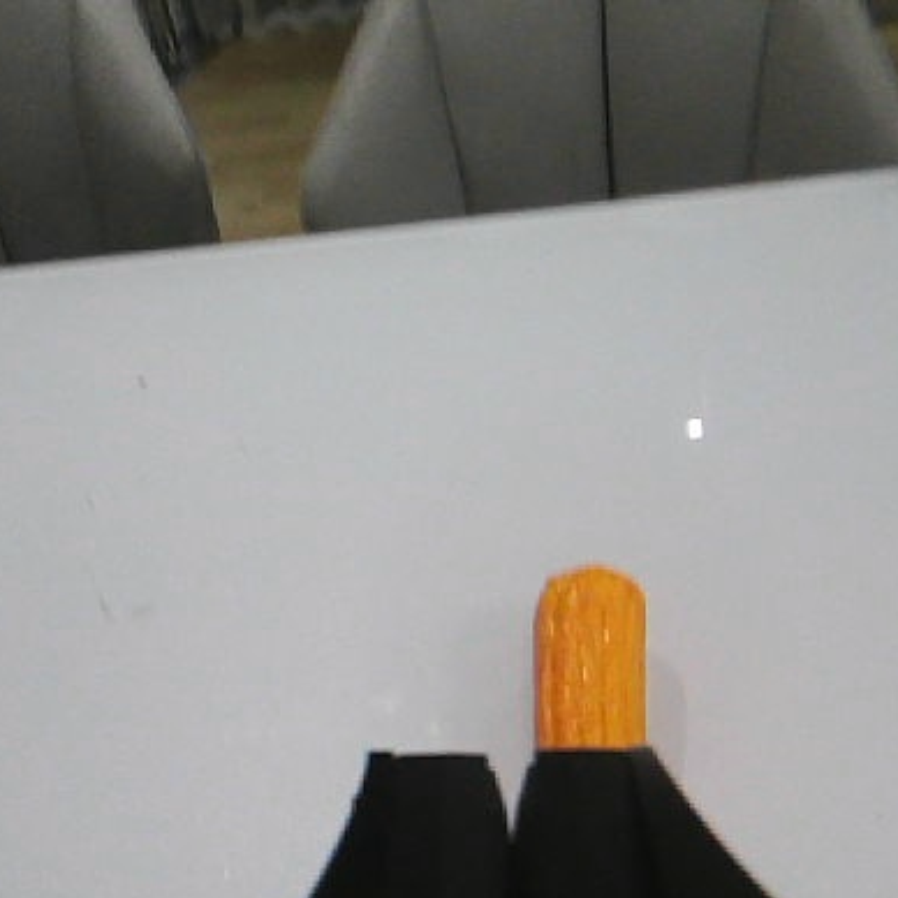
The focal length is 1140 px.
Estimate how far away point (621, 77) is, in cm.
93.5
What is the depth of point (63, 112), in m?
1.067
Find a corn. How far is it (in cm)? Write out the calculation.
Pixel: (591, 607)
Edge pixels: (535, 658), (644, 658)
Size in the image = 644 − 535 = 109 px
Actual size ≈ 4.2 cm
Distance from the camera = focal length × actual size / size in the image = 1140 × 4.2 / 109 = 43.9 cm
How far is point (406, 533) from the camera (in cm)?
56.3
